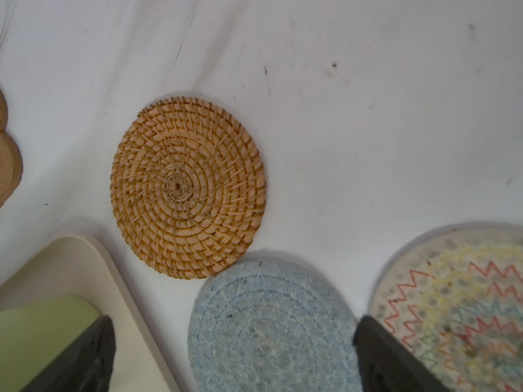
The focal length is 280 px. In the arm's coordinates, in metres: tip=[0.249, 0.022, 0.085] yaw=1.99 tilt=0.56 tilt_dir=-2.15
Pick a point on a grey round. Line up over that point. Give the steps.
Grey round: at (275, 352)
Where the gripper would land: (268, 264)
Error right in the picture ≈ 0.004 m
Error up in the picture ≈ -0.048 m
Picture right, in the arm's axes = (cos(yaw), sin(yaw)) = (cos(1.99), sin(1.99)) = (-0.407, 0.913)
Picture up, in the arm's axes = (-sin(yaw), cos(yaw)) = (-0.913, -0.407)
Move = error right * picture right + error up * picture up = 0.004 * (-0.407, 0.913) + (-0.048) * (-0.913, -0.407) = (0.042, 0.023) m
Goal = tip + move = (0.249, 0.022) + (0.042, 0.023) = (0.291, 0.045) m
Length of the move = sqrt(0.042^2 + 0.023^2) = 0.048 m
Lined up before moving (within 0.02 m)? 0.048 >= 0.02, so no
